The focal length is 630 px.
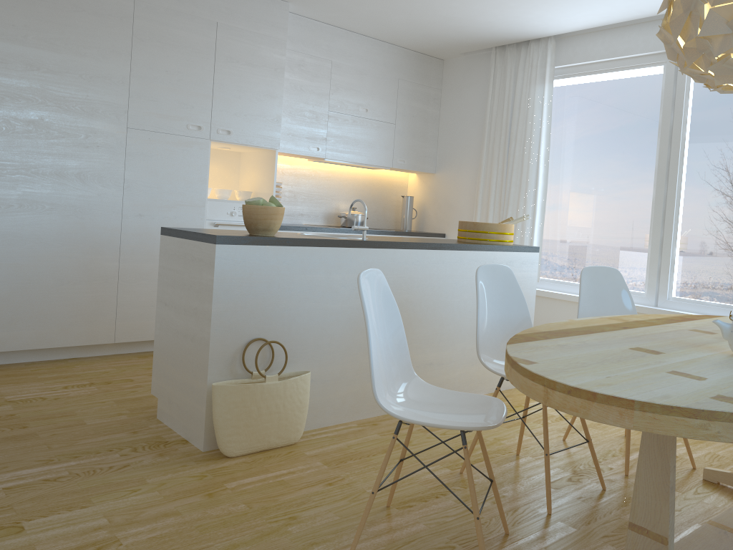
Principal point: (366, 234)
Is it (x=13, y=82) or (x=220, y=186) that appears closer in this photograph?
(x=13, y=82)

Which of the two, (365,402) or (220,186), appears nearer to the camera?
(365,402)

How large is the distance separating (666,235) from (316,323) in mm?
2995

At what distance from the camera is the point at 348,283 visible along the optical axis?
3237mm

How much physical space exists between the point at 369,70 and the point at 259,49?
1286 mm

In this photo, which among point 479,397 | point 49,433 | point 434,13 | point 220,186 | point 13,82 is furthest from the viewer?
point 220,186

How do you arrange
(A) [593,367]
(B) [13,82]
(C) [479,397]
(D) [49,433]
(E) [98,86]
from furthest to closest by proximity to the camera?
(E) [98,86], (B) [13,82], (D) [49,433], (C) [479,397], (A) [593,367]

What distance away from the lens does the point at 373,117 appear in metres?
5.88

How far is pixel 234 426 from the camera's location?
8.89ft

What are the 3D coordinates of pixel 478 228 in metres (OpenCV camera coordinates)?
(0.74, -0.04, 4.17)

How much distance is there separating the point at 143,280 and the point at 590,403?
360cm

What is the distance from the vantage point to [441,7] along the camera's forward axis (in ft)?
15.9

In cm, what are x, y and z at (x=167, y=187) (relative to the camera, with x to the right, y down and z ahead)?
(-140, -33, 444)

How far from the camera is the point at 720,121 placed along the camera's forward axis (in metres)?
4.50

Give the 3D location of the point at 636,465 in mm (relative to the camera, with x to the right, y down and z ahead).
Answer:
(1267, 1081, 2978)

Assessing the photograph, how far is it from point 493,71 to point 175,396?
13.8 feet

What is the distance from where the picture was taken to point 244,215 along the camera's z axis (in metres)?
3.02

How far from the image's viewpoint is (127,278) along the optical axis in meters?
4.30

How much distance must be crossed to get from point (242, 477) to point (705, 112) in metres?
4.04

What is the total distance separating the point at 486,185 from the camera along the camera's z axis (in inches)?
232

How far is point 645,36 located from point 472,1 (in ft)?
4.51

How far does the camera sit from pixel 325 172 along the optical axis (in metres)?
6.05

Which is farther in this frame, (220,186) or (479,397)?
(220,186)
